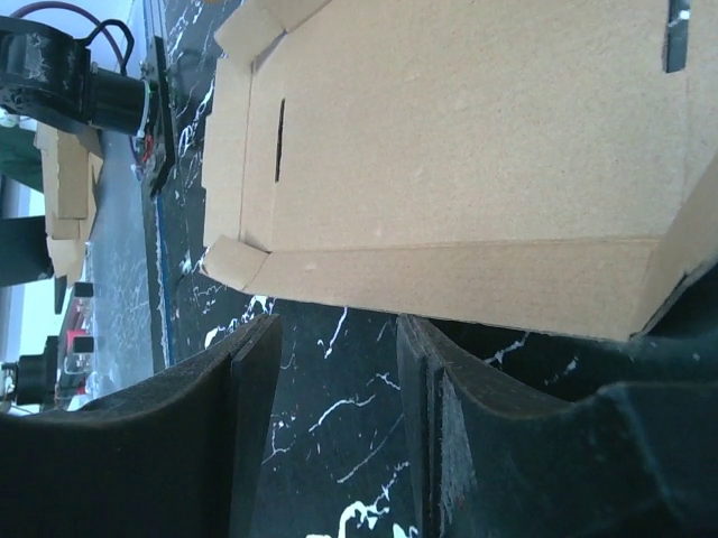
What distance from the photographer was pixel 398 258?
0.171 meters

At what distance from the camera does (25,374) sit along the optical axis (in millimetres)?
926

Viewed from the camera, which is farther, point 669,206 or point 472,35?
point 472,35

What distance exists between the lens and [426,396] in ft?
0.363

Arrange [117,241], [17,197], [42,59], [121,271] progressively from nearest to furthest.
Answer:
[42,59] → [121,271] → [117,241] → [17,197]

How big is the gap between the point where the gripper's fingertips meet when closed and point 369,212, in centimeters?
5.9

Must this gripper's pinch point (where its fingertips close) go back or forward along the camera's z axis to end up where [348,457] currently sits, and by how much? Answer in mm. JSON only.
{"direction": "forward", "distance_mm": 41}

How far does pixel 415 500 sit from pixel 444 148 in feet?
0.417

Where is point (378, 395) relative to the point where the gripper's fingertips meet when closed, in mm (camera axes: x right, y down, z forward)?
(16, 33, 29)

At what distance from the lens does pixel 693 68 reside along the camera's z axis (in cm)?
10.1

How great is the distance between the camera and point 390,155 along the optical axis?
181 mm

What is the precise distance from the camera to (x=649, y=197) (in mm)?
106

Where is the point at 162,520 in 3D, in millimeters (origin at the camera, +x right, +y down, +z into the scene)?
(-31, 39, 68)

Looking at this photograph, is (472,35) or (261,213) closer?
(472,35)

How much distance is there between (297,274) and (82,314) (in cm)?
75.8

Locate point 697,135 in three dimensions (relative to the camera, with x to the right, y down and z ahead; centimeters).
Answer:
(7.7, -3.2, 10.0)

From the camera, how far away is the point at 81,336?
2.530ft

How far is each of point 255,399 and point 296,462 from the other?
0.394 ft

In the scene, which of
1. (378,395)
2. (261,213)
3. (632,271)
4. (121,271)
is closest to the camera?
(632,271)

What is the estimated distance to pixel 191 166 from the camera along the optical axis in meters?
0.389

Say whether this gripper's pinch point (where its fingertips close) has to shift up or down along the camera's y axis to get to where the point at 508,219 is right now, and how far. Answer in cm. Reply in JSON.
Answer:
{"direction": "up", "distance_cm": 3.3}

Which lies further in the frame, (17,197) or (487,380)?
(17,197)

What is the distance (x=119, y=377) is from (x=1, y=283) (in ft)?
3.493

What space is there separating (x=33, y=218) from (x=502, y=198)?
1.467 meters

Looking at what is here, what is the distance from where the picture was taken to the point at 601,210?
11.5cm

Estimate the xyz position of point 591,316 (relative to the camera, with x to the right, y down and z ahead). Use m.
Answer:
(0.059, 0.011, 0.112)

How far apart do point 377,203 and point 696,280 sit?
114mm
